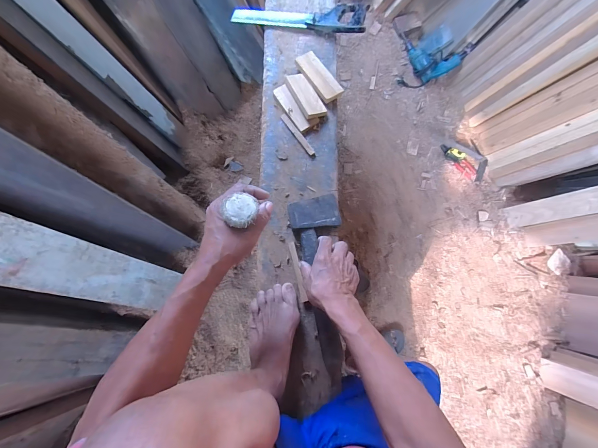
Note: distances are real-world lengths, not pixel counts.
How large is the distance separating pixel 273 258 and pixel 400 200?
2.770 ft

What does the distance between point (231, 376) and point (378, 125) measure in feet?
4.095

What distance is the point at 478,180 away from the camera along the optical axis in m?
1.238

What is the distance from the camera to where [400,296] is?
1.190m

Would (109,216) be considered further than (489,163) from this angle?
No

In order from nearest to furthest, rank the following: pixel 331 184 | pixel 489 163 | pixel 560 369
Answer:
pixel 331 184 → pixel 560 369 → pixel 489 163

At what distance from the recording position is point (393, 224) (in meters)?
1.239

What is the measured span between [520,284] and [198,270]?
1.318 meters

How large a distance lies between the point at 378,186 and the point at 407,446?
3.515 feet

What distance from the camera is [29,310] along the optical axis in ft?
2.138

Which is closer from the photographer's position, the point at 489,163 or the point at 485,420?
the point at 485,420

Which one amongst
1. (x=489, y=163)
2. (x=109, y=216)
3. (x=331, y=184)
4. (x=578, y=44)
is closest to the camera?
(x=331, y=184)

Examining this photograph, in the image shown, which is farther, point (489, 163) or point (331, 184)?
point (489, 163)

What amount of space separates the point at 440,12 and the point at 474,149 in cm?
63.7

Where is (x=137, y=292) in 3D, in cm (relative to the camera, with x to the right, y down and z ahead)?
(-44.4, 18.7, 77.4)

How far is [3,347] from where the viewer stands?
0.550 meters

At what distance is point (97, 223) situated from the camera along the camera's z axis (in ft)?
2.299

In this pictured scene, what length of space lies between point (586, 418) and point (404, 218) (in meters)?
0.946

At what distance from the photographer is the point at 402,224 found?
122.6cm

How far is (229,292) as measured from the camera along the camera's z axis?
3.221 feet

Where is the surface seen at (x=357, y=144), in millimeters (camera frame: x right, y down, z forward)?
(272, -369, 1313)

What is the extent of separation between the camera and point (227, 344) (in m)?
0.908

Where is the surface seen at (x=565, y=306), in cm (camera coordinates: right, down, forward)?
(108.9, 33.9, 115.5)
